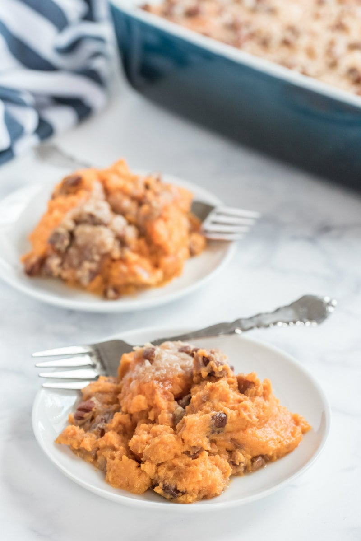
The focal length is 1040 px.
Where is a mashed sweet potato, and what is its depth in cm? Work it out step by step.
Location: (179, 424)
Edge pixels: (64, 428), (308, 426)
Apparent span = √((308 − 64)² + (428 − 426)²) = 244 px
Physical span ≈ 12.3 cm
Depth = focal length × physical span / apparent span = 1040 × 12.3 / 244 = 52.4 cm
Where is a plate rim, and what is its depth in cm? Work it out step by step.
Location: (210, 501)
Edge pixels: (46, 454), (330, 419)
Apparent span = √((330 − 46)² + (454 − 419)²) = 286 px
Physical span ≈ 14.0 cm
Depth = focal length × physical span / apparent span = 1040 × 14.0 / 286 = 50.9 cm
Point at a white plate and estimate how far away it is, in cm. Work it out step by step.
Location: (240, 488)
Edge pixels: (41, 445), (328, 408)
Apparent span = √((328 − 41)² + (445 − 408)²) = 289 px
Physical span ≈ 15.1 cm
Depth = focal length × physical span / apparent span = 1040 × 15.1 / 289 = 54.3 cm
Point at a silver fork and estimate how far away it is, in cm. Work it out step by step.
Location: (116, 349)
Edge pixels: (40, 373), (334, 303)
Apparent span = √((334 − 40)² + (373 − 303)²) = 302 px
Physical span ≈ 17.2 cm
Depth = focal length × physical span / apparent span = 1040 × 17.2 / 302 = 59.2 cm
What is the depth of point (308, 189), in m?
0.814
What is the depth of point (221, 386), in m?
0.524
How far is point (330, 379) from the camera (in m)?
0.614
